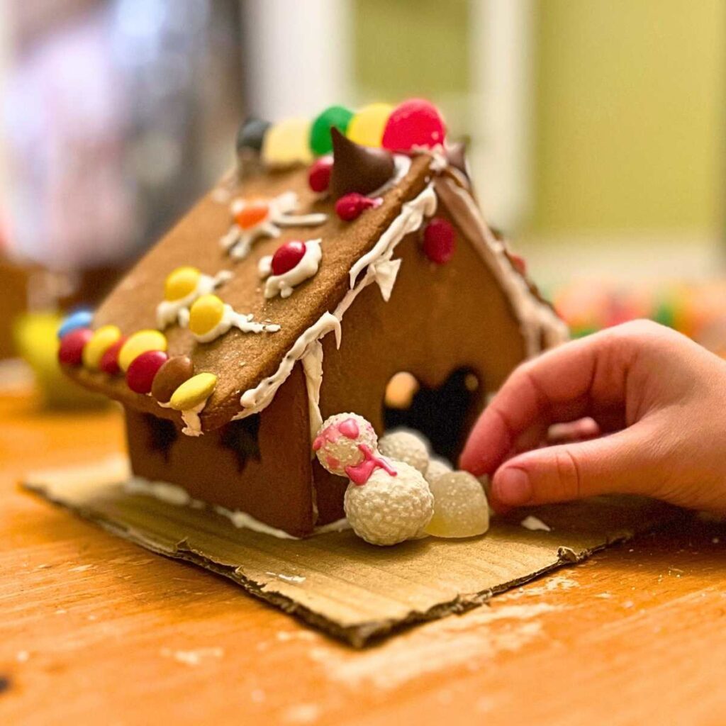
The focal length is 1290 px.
Before the grasp: does the pink candy near (414, 126) fit within a 30 millimetres grip aperture? Reply YES or NO.
YES

Estimate the snowball candy near (390, 506)'s real width, not how big it looks in the image. Tell me briefly.
25 millimetres or so.

Next, the distance between the yellow jelly candy near (288, 143) and the snowball candy near (390, 506). Tell me briefly.
approx 159 millimetres

Can you estimate how wide the yellow jelly candy near (288, 143) actually is? Tell me briefly.
Around 21 millimetres, I'd say.

Give your best guess for how wide the chocolate kiss candy near (358, 167) is. Tell me briefly.
Somewhere near 19 millimetres.

closer one? the chocolate kiss candy near (358, 167) / the yellow jelly candy near (288, 143)
Answer in a sentence.
That would be the chocolate kiss candy.

what depth is the pink candy near (414, 126) at
Answer in a sentence.
I'd estimate 410 millimetres.

